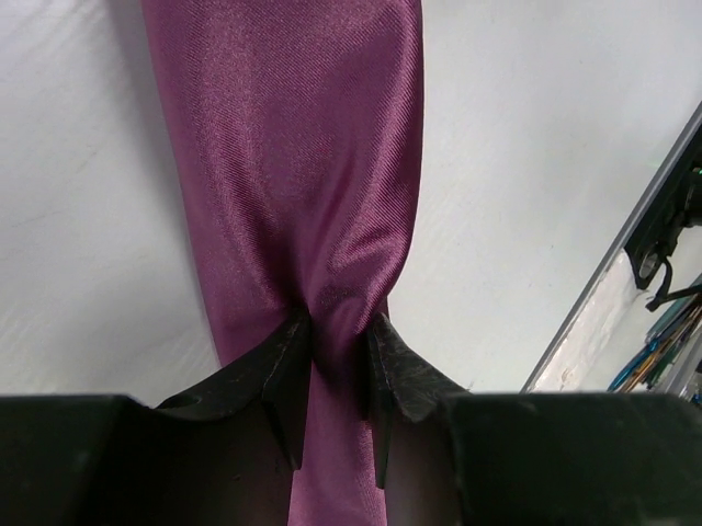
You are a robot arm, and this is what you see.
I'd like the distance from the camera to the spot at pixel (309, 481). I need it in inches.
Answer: Approx. 6 inches
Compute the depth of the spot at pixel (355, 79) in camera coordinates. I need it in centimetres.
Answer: Approx. 12 centimetres
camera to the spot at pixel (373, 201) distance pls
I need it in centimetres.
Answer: Approx. 12 centimetres
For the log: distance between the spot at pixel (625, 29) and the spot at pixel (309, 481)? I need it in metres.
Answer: Approx. 0.30 metres
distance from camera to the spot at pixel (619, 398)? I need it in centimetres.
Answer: Approx. 3 centimetres
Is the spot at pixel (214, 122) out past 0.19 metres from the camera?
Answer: No
